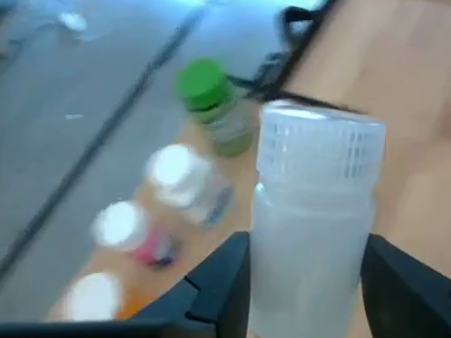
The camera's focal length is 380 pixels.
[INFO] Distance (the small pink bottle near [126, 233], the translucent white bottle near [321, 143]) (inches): 10
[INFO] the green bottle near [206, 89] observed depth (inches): 13
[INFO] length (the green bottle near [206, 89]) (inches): 4
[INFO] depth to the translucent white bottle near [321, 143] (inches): 4
